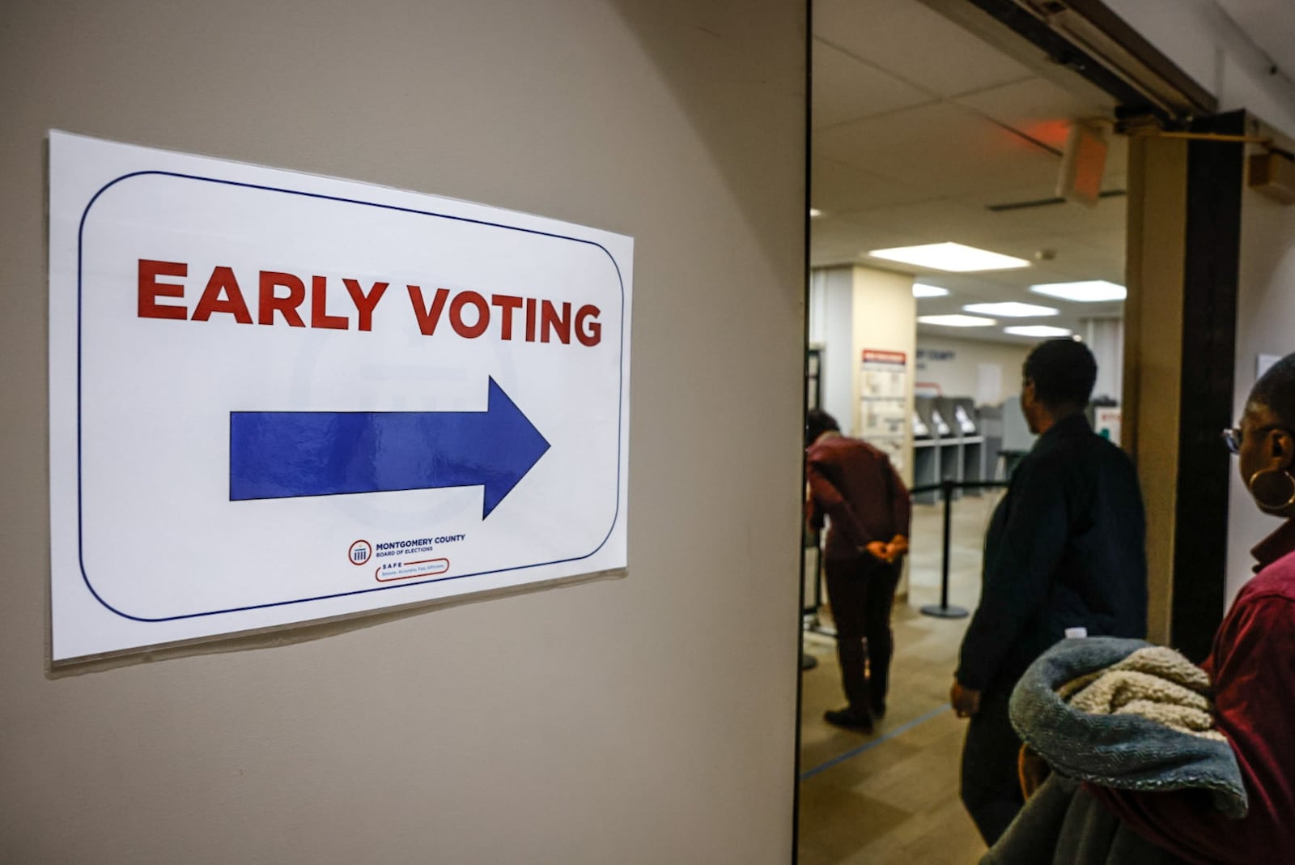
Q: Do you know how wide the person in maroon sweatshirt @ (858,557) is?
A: 0.40 meters
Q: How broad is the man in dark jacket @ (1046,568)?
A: 0.44 meters
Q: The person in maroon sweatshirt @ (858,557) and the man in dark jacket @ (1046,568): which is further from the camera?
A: The person in maroon sweatshirt
